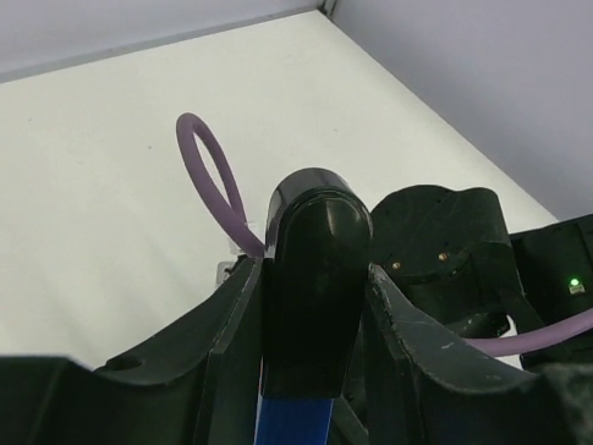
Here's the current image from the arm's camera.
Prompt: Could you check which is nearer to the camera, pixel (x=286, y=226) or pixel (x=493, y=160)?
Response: pixel (x=286, y=226)

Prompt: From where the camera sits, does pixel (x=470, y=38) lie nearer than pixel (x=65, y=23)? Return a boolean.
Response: false

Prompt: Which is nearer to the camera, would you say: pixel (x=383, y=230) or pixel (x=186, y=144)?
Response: pixel (x=186, y=144)

